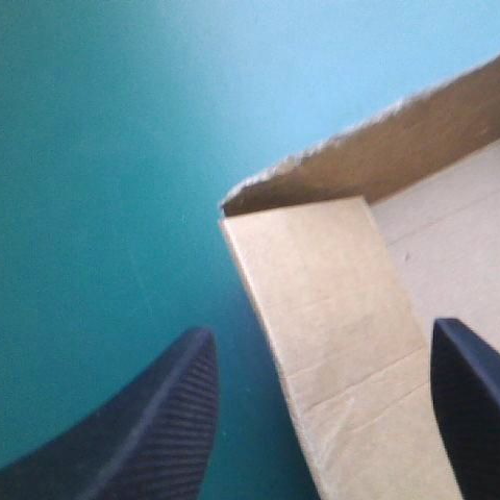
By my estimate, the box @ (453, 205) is 0.329 metres from the camera.
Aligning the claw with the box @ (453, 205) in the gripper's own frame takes 0.088 metres to the right and 0.033 metres down.
